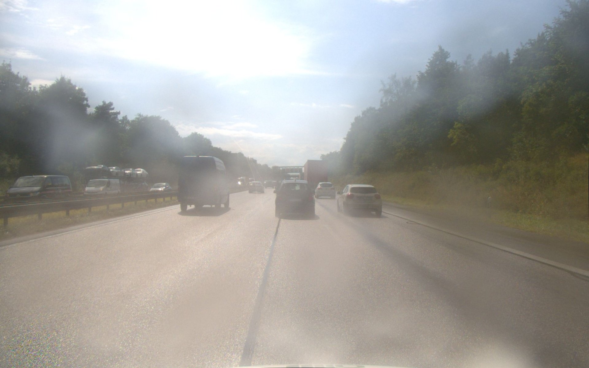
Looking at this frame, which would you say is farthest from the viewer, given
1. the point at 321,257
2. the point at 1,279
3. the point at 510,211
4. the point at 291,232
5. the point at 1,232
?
the point at 510,211

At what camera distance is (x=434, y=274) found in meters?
8.41

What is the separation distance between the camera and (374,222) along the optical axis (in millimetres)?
18967

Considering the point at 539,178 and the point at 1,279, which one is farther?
the point at 539,178

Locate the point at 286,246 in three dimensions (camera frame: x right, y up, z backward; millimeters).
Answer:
(-312, -1484, -11760)

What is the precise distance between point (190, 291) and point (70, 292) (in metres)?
1.63

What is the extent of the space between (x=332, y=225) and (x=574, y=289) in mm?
10626

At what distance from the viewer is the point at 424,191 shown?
4359 centimetres

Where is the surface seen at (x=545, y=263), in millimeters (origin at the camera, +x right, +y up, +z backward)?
(4845, -1547, -9745)

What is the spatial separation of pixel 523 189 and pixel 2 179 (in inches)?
2197

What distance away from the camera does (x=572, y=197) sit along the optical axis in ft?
69.7

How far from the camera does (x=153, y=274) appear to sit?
8.14 meters

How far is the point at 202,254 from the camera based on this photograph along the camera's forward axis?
10.5m

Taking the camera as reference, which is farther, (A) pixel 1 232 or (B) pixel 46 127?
(B) pixel 46 127

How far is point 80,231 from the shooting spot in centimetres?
1462

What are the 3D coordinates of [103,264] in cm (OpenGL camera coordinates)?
(-362, -147, -916)

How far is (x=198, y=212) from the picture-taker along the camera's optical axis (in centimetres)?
2353

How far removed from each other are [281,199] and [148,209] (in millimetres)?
8558

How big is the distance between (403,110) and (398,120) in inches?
103

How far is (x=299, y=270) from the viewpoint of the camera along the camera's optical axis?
28.2ft

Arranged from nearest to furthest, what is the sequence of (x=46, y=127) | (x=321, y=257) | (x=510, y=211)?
(x=321, y=257)
(x=510, y=211)
(x=46, y=127)

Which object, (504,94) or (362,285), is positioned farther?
(504,94)

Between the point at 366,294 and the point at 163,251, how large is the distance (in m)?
5.45
